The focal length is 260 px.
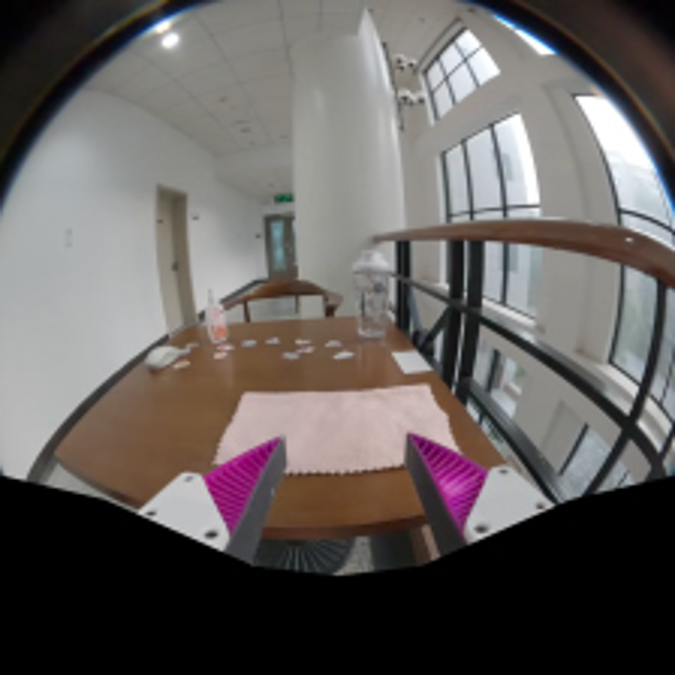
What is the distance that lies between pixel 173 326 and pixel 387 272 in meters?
3.833

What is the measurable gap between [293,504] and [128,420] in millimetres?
345

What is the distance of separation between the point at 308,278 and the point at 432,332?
4.015 ft

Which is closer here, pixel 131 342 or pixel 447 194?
pixel 131 342

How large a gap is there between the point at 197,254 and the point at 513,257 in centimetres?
541.3

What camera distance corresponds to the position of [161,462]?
25.9cm

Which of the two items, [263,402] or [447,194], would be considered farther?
[447,194]

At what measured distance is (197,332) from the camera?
786mm

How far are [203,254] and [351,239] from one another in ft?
11.612

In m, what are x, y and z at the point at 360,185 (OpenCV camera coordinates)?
(0.153, -1.044, 1.604)

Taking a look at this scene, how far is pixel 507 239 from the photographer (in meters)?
0.399

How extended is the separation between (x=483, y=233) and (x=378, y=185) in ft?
4.732

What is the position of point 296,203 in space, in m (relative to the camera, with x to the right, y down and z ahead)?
(-0.319, -1.035, 1.848)

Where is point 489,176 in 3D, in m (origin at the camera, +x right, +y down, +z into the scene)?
(2.849, -3.013, 3.616)

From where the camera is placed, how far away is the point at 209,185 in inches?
158.13

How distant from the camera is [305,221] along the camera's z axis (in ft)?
5.919

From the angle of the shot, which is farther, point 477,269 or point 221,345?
point 221,345

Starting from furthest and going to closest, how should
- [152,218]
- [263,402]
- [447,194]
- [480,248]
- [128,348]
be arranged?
[447,194] > [152,218] > [128,348] > [480,248] > [263,402]

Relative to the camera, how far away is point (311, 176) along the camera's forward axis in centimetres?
165.3

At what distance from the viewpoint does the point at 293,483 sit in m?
0.253

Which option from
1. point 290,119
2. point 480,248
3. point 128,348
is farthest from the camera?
point 290,119

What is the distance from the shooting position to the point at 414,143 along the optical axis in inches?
207.00

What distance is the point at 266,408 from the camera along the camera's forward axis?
0.394 m
